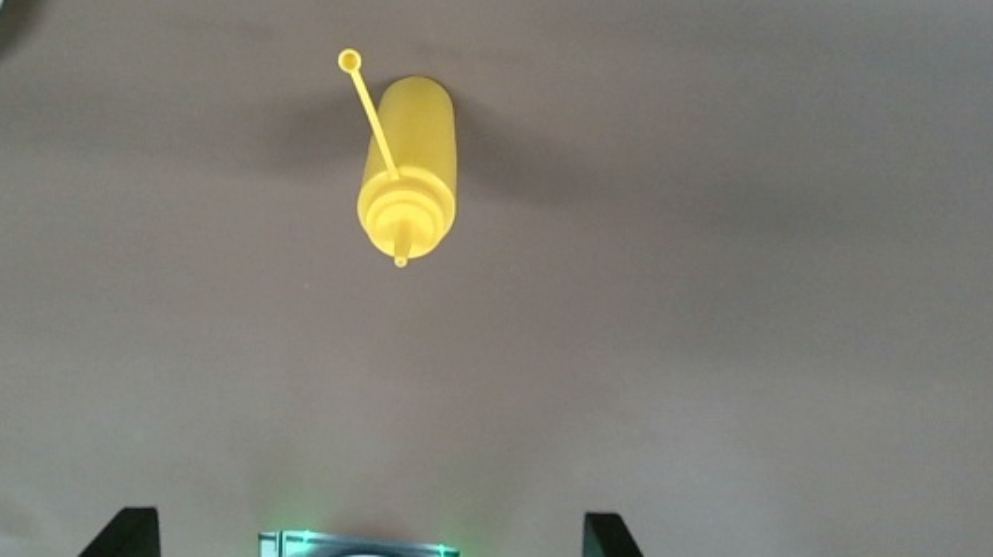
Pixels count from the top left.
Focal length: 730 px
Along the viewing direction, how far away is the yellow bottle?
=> Approx. 34.2 centimetres
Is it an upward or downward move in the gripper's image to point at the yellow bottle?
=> Up
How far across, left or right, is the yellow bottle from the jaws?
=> 0.5 centimetres right
